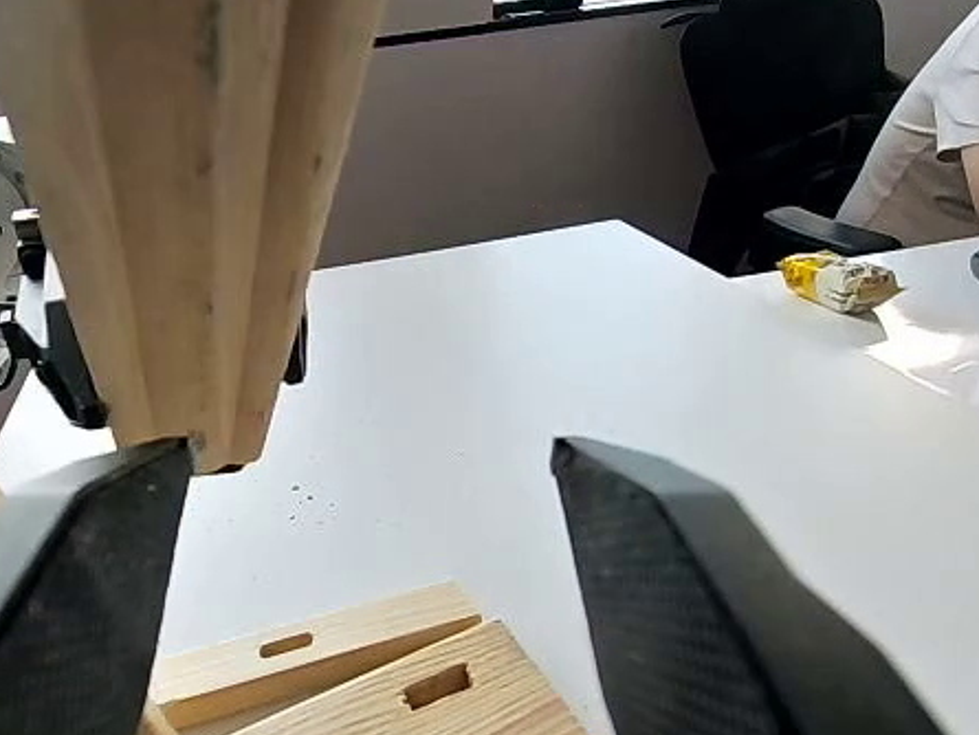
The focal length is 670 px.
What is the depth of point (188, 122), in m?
0.09
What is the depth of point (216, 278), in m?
0.12
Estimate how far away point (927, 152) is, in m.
0.97
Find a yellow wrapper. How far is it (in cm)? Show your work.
Position in the image: (854, 287)
Edges: (832, 309), (844, 258)
Size in pixels = sqrt((844 - 832)**2 + (309 - 258)**2) = 52 px
True size ~ 5.0 cm
Distance = focal length * true size / size in pixels = 670 * 5.0 / 52 = 64.4 cm
